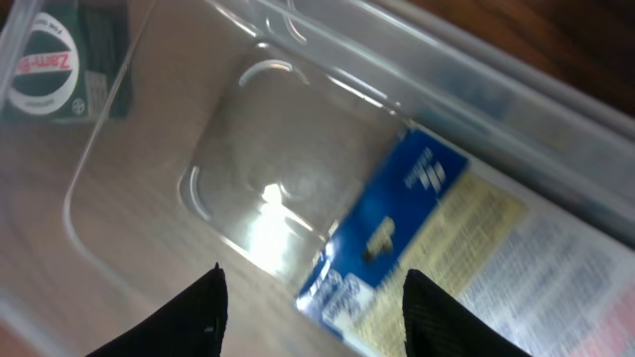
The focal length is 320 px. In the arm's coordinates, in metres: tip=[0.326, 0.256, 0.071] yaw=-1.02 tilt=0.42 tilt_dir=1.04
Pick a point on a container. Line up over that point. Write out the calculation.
Container: pixel (281, 87)
Going straight down, the gripper lands at: (338, 248)
Offset right in the picture ≈ -0.035 m
Offset up in the picture ≈ 0.078 m
Picture right, in the arm's axes = (cos(yaw), sin(yaw)) = (cos(-1.02), sin(-1.02)) = (0.523, -0.852)
Picture up, in the arm's axes = (-sin(yaw), cos(yaw)) = (0.852, 0.523)
Move = offset right · picture right + offset up · picture up = -0.035 · (0.523, -0.852) + 0.078 · (0.852, 0.523) = (0.048, 0.071) m
Goal = tip + move = (0.326, 0.256) + (0.048, 0.071) = (0.374, 0.327) m
Length of the move = √(0.048² + 0.071²) = 0.086 m
Already lined up (within 0.02 m)? 0.086 ≥ 0.02, so no
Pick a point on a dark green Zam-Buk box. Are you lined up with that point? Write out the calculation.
Dark green Zam-Buk box: pixel (69, 64)
Going straight down, the gripper lands at: (338, 248)
Offset right in the picture ≈ -0.149 m
Offset up in the picture ≈ 0.090 m
Picture right, in the arm's axes = (cos(yaw), sin(yaw)) = (cos(-1.02), sin(-1.02)) = (0.523, -0.852)
Picture up, in the arm's axes = (-sin(yaw), cos(yaw)) = (0.852, 0.523)
Move = offset right · picture right + offset up · picture up = -0.149 · (0.523, -0.852) + 0.090 · (0.852, 0.523) = (-0.001, 0.174) m
Goal = tip + move = (0.326, 0.256) + (-0.001, 0.174) = (0.325, 0.430) m
Length of the move = √((-0.001)² + 0.174²) = 0.174 m
Lined up (within 0.02 m)? 0.174 ≥ 0.02, so no
